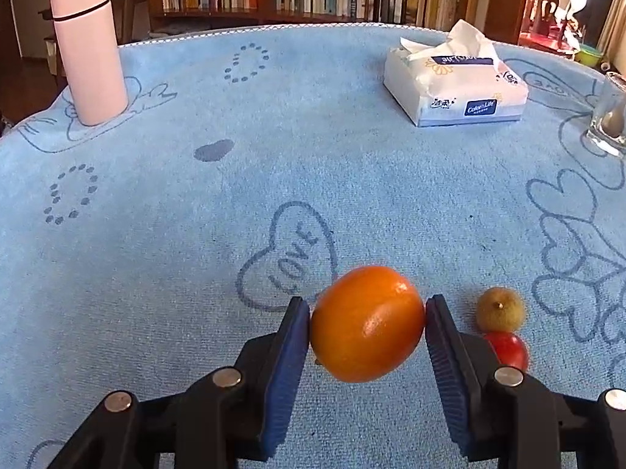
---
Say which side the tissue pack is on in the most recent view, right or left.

right

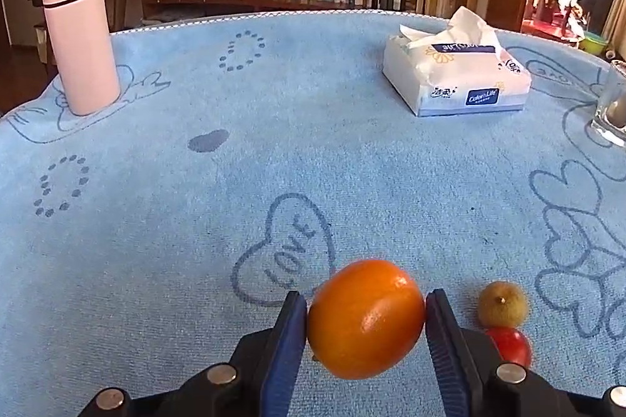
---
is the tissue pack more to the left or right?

right

